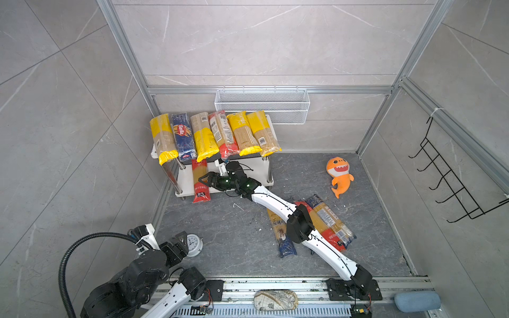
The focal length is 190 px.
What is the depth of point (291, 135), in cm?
117.9
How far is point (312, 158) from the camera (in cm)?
120.6
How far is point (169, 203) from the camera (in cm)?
100.3
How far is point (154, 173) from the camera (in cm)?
98.3
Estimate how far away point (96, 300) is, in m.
0.383
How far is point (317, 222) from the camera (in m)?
0.904
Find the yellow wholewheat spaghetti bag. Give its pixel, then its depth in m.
(244, 135), 0.762 m
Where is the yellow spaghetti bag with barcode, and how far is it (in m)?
(267, 141), 0.739 m
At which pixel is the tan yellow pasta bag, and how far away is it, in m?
(206, 145), 0.729 m
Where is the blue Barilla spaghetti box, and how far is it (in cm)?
(186, 146), 70.9 cm
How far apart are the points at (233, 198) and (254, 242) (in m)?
0.253
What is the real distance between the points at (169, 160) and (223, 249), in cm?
44.8
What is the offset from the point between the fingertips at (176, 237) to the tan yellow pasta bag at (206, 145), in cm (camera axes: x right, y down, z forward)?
7.1, -31.5, 9.7
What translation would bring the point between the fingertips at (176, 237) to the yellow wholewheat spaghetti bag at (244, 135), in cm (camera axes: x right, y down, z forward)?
21.3, -35.6, 13.1
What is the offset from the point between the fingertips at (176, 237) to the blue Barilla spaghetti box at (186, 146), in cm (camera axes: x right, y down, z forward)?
0.3, -30.6, 7.7
